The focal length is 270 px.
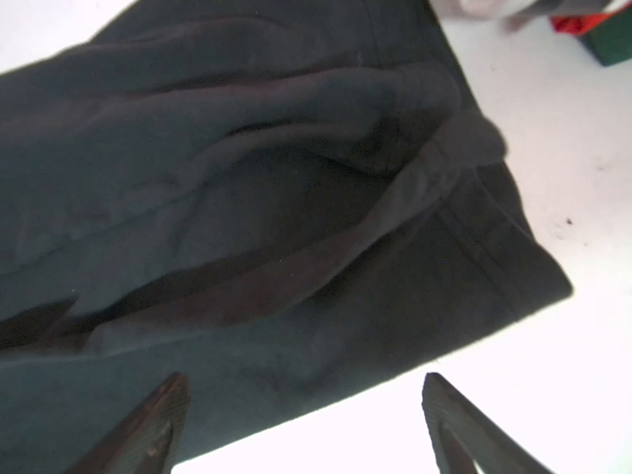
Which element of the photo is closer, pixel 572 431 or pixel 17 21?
pixel 572 431

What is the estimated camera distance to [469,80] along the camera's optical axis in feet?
0.43

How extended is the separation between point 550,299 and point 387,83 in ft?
0.36

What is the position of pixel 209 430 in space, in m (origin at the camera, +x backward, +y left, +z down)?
(-0.143, 0.059, 0.099)

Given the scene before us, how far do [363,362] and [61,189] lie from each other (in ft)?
0.61

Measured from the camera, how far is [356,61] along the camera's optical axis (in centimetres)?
13.7

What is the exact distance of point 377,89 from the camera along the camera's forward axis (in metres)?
0.11

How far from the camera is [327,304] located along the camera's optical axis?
13.1 centimetres

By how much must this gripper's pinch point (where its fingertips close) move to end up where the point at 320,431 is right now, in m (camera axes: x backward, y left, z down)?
(-0.043, -0.008, 0.044)

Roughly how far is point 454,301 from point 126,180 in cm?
17.8

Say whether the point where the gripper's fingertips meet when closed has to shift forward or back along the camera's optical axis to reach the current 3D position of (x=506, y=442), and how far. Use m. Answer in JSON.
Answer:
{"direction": "back", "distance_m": 0.029}

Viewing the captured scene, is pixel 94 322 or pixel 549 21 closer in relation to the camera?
pixel 549 21

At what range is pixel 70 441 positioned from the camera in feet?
0.49

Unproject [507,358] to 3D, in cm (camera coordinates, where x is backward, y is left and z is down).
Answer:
(-12.8, -8.9, 5.3)

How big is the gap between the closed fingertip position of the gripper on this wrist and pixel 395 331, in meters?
0.06

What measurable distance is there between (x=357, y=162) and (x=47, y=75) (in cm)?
17.6

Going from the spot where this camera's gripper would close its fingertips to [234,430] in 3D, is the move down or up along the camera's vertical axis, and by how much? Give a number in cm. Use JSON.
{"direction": "down", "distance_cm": 4.8}

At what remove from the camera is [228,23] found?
0.450 feet

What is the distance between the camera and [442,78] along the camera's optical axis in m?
0.11

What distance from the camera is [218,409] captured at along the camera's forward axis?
14.2 cm

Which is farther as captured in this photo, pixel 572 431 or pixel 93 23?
pixel 93 23

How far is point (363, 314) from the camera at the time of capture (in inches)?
5.10

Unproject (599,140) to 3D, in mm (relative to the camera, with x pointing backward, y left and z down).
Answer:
(-125, -126, -40)

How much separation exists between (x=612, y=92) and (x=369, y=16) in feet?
0.38
